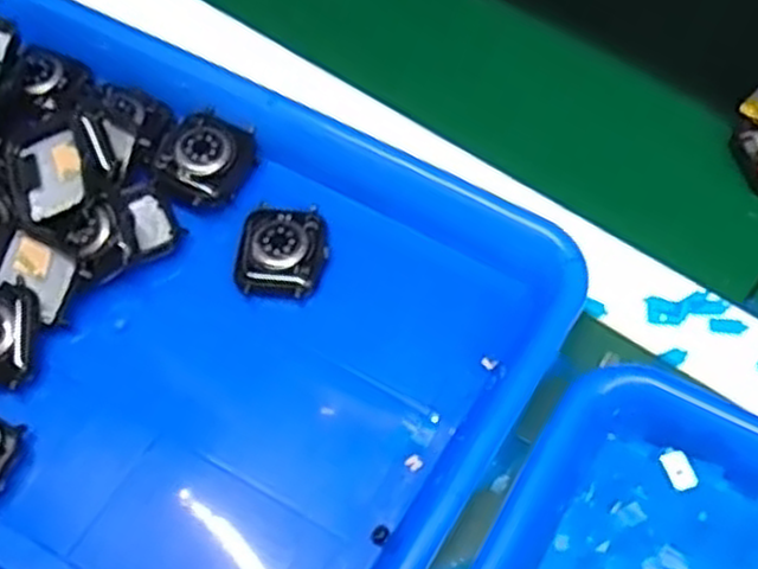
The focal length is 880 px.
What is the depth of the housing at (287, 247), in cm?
38.1
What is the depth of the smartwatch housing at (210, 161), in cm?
39.8
